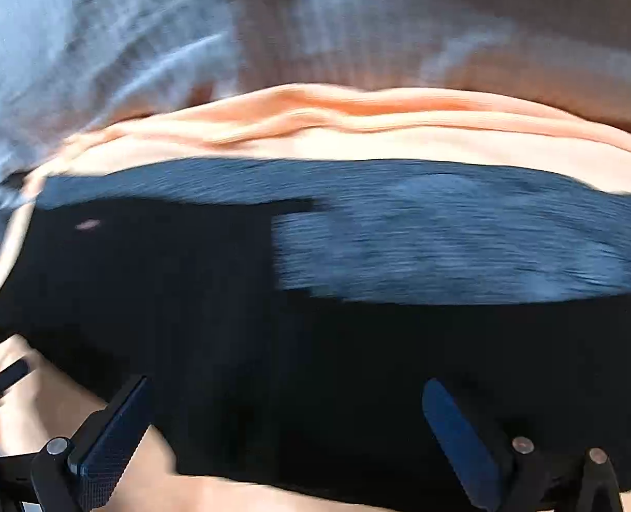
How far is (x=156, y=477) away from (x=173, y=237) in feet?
0.606

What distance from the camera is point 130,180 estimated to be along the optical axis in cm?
23.0

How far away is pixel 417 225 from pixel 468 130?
8.0cm

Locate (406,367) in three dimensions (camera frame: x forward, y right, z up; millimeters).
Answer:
(154, 48, -56)

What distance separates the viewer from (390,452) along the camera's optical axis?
0.141 meters

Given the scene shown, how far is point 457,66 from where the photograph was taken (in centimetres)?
15.8

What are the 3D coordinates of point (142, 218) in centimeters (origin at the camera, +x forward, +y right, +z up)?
(21.4, -12.9, 3.1)

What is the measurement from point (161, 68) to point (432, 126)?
20.0cm

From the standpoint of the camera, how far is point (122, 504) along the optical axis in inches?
6.84

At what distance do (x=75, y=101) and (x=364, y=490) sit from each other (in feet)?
1.277

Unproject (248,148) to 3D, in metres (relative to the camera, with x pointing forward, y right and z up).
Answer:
(0.225, -0.048, 0.081)

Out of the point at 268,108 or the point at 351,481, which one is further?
the point at 268,108

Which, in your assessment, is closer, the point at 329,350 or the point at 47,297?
the point at 329,350

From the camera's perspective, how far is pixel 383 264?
0.172 metres

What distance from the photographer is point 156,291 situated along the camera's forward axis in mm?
193

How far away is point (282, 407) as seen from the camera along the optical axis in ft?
0.530

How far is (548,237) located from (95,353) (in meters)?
0.318

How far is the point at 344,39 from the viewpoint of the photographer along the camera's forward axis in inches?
6.44

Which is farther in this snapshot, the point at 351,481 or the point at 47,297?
the point at 47,297

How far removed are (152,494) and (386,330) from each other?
0.219 metres

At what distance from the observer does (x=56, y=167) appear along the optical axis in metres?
0.300
